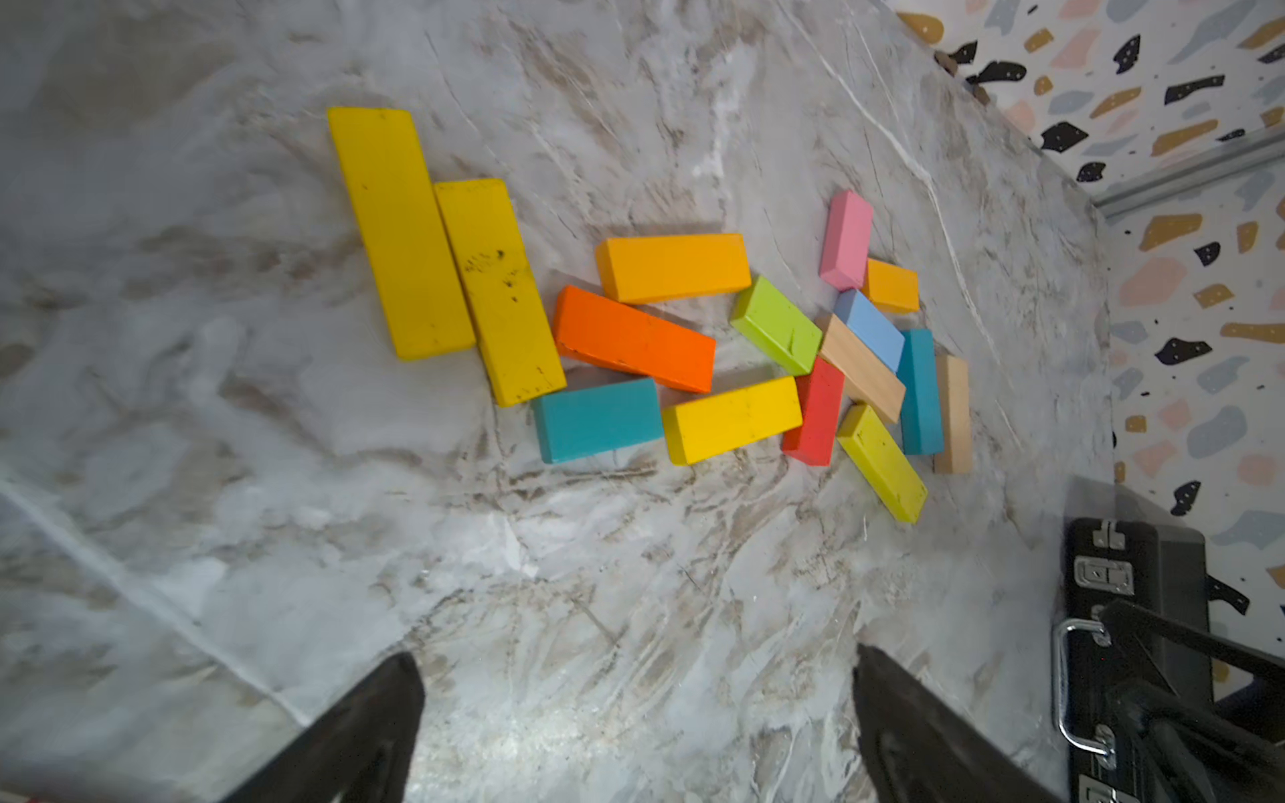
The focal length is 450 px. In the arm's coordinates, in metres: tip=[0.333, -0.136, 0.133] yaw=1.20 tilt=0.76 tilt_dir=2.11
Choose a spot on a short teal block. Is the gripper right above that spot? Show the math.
Short teal block: pixel (595, 419)
Going straight down, the gripper lands at: (496, 566)
Offset right in the picture ≈ 0.041 m
Offset up in the picture ≈ 0.062 m
Picture right, in the arm's axes = (cos(yaw), sin(yaw)) = (cos(1.20), sin(1.20)) = (0.362, 0.932)
Picture up, in the arm's axes = (-sin(yaw), cos(yaw)) = (-0.932, 0.362)
Move = offset right * picture right + offset up * picture up = 0.041 * (0.362, 0.932) + 0.062 * (-0.932, 0.362) = (-0.043, 0.061) m
New position = tip + move = (0.333, -0.136) + (-0.043, 0.061) = (0.290, -0.075) m
Distance to move = sqrt((-0.043)^2 + 0.061^2) = 0.075 m
Lined up (within 0.02 m)? 0.075 >= 0.02, so no
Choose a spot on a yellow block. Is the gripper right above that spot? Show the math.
Yellow block: pixel (519, 352)
Going straight down, the gripper lands at: (496, 566)
Offset right in the picture ≈ 0.004 m
Offset up in the picture ≈ 0.089 m
Picture right, in the arm's axes = (cos(yaw), sin(yaw)) = (cos(1.20), sin(1.20)) = (0.362, 0.932)
Picture up, in the arm's axes = (-sin(yaw), cos(yaw)) = (-0.932, 0.362)
Move = offset right * picture right + offset up * picture up = 0.004 * (0.362, 0.932) + 0.089 * (-0.932, 0.362) = (-0.081, 0.036) m
New position = tip + move = (0.333, -0.136) + (-0.081, 0.036) = (0.252, -0.100) m
Distance to move = sqrt((-0.081)^2 + 0.036^2) = 0.089 m
Lined up (within 0.02 m)? 0.089 >= 0.02, so no
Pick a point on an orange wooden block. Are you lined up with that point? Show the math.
Orange wooden block: pixel (618, 338)
Going straight down, the gripper lands at: (496, 566)
Offset right in the picture ≈ 0.053 m
Offset up in the picture ≈ 0.100 m
Picture right, in the arm's axes = (cos(yaw), sin(yaw)) = (cos(1.20), sin(1.20)) = (0.362, 0.932)
Picture up, in the arm's axes = (-sin(yaw), cos(yaw)) = (-0.932, 0.362)
Move = offset right * picture right + offset up * picture up = 0.053 * (0.362, 0.932) + 0.100 * (-0.932, 0.362) = (-0.074, 0.086) m
New position = tip + move = (0.333, -0.136) + (-0.074, 0.086) = (0.259, -0.050) m
Distance to move = sqrt((-0.074)^2 + 0.086^2) = 0.113 m
Lined up (within 0.02 m)? 0.113 >= 0.02, so no
